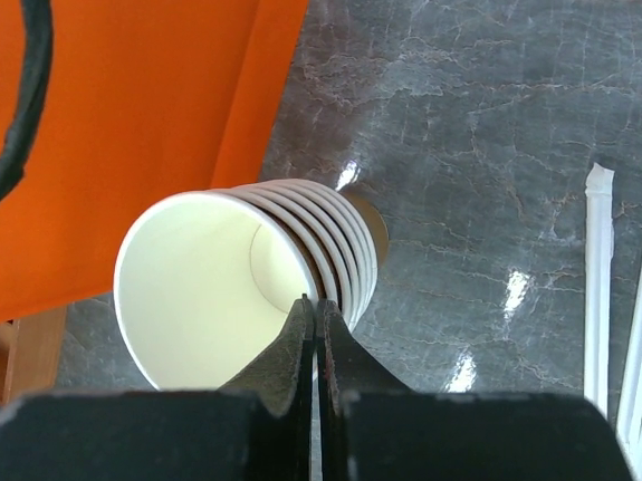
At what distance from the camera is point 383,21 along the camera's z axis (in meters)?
0.286

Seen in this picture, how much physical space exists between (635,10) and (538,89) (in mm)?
60

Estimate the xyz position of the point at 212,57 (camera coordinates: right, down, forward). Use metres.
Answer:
(-0.058, -0.098, 0.233)

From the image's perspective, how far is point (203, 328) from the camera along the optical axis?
0.197 m

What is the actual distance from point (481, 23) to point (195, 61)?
0.569ft

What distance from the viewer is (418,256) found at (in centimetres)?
30.1

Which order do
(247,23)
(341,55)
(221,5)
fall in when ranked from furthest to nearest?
(341,55), (247,23), (221,5)

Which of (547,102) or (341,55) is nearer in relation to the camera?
(547,102)

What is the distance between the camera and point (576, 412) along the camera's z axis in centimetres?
3.3

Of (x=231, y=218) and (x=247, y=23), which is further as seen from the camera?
(x=247, y=23)

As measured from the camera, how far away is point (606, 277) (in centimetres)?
25.9

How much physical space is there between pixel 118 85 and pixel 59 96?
2.8 cm

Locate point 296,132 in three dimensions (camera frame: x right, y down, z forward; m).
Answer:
(-0.018, -0.078, 0.318)

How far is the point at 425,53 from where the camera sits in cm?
28.1

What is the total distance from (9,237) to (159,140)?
82 mm

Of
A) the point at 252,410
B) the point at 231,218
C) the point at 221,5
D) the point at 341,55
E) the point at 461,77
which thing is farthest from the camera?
the point at 341,55

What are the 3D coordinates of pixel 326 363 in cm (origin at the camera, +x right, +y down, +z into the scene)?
(0.1, 2.6, 9.2)

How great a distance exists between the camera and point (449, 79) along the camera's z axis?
10.94 inches

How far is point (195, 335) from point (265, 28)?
0.188 m

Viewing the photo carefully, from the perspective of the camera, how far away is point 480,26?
10.54 inches

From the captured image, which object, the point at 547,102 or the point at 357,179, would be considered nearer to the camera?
the point at 547,102

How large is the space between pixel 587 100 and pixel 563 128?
0.064ft

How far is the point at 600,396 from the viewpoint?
0.875 ft
